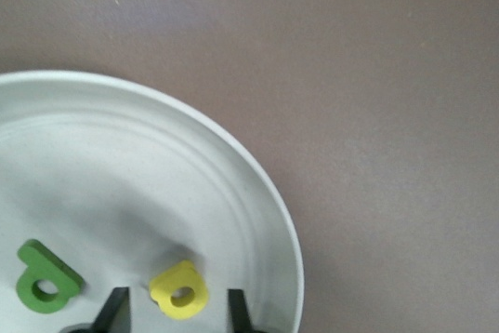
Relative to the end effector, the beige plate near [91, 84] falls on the left.
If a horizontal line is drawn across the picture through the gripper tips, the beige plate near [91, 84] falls above it.
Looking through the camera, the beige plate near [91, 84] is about 13.2 centimeters away.
